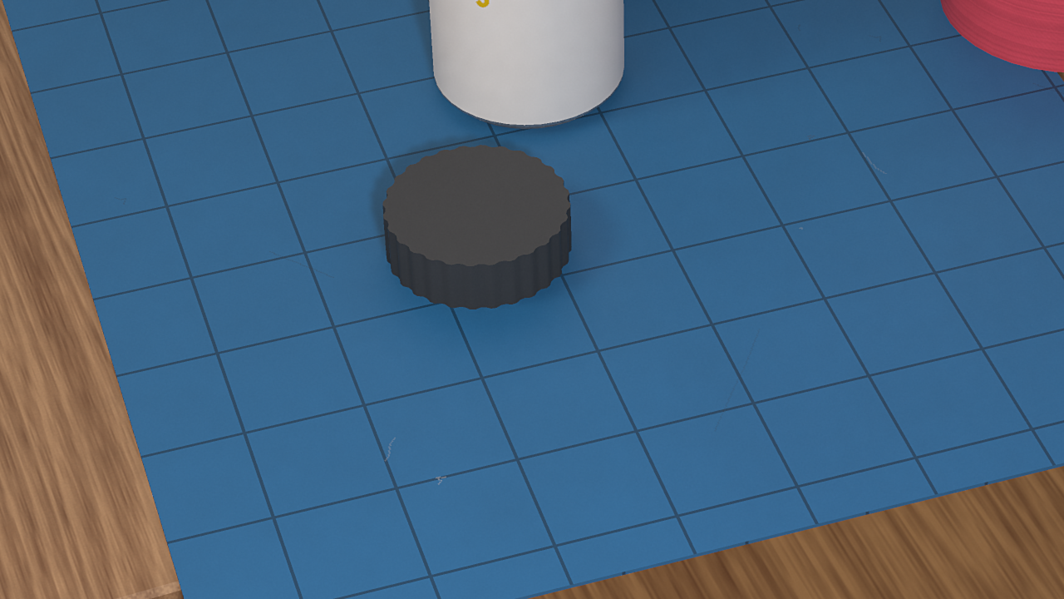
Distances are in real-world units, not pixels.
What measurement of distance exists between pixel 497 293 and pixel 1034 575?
970 millimetres

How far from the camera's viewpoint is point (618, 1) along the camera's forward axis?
103.7cm

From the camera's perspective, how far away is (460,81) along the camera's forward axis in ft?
3.424

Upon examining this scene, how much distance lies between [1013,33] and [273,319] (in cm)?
27.8

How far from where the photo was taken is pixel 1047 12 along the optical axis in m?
1.051

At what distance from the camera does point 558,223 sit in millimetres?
985

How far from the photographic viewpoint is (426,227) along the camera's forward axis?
0.986 m

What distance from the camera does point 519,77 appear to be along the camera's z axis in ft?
3.384

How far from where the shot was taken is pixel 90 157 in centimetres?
104.7

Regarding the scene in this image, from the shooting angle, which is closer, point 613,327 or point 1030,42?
point 613,327

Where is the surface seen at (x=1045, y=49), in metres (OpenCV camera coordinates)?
(0.176, -0.086, 1.061)

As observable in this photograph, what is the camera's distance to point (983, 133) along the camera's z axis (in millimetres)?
1042

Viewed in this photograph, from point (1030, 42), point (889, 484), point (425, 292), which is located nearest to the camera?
point (889, 484)

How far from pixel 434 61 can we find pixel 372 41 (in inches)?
1.56

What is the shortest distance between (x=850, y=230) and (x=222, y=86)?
0.228 metres

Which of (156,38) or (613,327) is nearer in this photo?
(613,327)

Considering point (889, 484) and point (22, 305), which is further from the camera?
point (22, 305)

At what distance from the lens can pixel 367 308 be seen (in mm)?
985

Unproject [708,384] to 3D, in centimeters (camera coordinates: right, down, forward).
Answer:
(5.5, 2.6, 95.4)

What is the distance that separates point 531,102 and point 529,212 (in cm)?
6.2

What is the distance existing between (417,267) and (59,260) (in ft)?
0.399

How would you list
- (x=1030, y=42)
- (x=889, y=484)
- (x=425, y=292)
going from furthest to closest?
(x=1030, y=42) → (x=425, y=292) → (x=889, y=484)

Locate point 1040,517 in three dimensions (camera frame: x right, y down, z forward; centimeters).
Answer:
(31.6, 13.6, 191.7)
